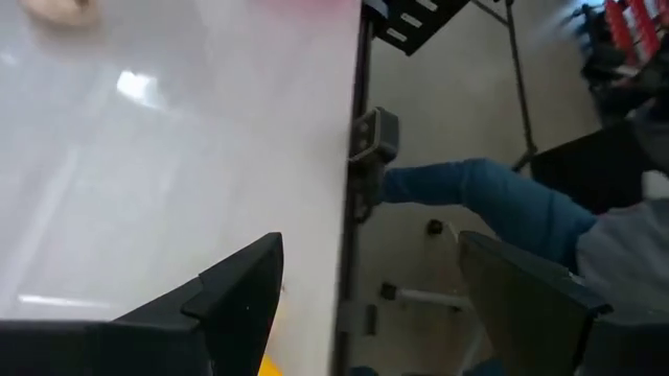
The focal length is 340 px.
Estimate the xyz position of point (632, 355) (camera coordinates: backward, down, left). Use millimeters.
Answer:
(-49, 24, -43)

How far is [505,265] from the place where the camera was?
79mm

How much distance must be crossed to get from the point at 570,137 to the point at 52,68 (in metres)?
2.919

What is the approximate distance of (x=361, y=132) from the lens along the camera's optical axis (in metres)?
0.327

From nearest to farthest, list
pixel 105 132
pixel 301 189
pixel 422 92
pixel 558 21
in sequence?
pixel 105 132 → pixel 301 189 → pixel 422 92 → pixel 558 21

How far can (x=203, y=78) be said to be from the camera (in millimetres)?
296

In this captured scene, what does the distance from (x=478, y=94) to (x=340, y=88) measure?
1.886 meters

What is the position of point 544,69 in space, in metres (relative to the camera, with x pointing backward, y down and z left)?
(-2.584, -0.939, -1.594)

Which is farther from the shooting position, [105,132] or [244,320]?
[105,132]

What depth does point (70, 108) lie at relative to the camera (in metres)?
0.239

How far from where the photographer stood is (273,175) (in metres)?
0.299

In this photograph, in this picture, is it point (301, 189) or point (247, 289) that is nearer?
point (247, 289)

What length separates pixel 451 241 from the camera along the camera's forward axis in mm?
1336

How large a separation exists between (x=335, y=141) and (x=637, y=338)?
30.8cm

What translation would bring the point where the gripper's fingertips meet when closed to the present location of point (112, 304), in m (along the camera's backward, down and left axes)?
(-0.106, 0.054, 0.155)

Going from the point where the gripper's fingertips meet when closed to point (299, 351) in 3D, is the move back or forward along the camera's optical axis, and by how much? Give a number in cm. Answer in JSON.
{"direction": "forward", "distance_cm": 15.3}

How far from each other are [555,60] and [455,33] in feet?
4.104

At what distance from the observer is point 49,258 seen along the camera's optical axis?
20.8 centimetres

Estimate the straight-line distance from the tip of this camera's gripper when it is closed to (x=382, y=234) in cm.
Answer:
111.5

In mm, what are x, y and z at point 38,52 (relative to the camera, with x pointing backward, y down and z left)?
(-240, -99, 215)

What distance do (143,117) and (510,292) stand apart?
0.277 metres

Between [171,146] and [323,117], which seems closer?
[171,146]

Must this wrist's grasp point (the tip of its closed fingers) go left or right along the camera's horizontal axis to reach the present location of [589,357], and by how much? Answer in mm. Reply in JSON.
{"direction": "right", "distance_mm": 32}

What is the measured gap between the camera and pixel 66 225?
0.712 feet

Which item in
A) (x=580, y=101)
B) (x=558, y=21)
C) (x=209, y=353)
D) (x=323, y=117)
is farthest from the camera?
(x=558, y=21)

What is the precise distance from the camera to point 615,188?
1.227 meters

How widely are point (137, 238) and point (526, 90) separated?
266.3 centimetres
